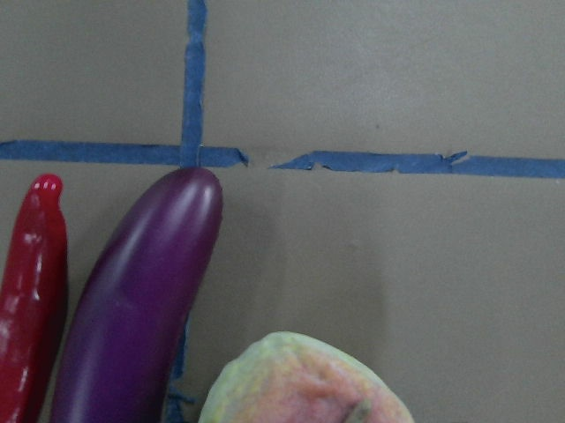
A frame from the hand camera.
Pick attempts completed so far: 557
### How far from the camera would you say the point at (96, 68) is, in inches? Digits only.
8.0

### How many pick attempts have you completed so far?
I have completed 557 pick attempts so far.

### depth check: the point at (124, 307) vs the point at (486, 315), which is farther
point at (486, 315)

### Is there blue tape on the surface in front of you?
Yes, strips of blue tape run across the surface.

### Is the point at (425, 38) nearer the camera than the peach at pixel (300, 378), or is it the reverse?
peach at pixel (300, 378)

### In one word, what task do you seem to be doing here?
Sorting

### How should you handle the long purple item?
Grip gently around its middle.

